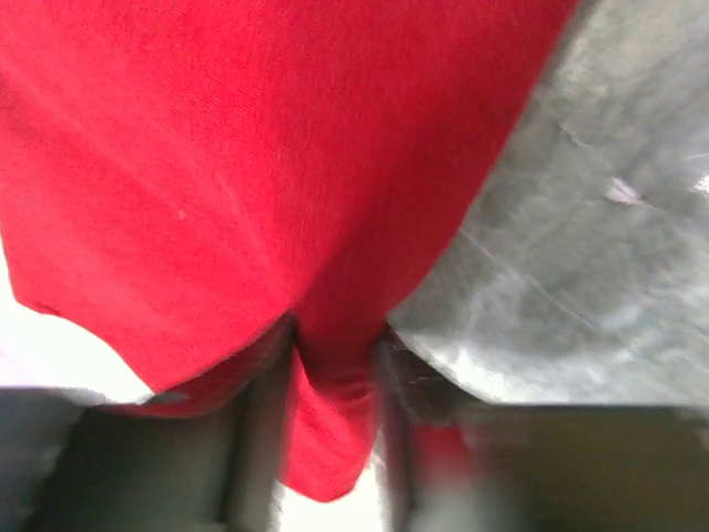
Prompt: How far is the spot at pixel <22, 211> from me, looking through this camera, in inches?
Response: 7.6 inches

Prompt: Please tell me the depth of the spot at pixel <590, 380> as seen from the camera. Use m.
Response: 0.124 meters

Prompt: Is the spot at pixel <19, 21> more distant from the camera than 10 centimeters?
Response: Yep

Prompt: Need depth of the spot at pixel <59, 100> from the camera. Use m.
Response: 0.151 meters

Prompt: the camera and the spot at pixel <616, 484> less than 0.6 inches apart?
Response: Nope

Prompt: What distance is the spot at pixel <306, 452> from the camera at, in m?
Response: 0.178 meters

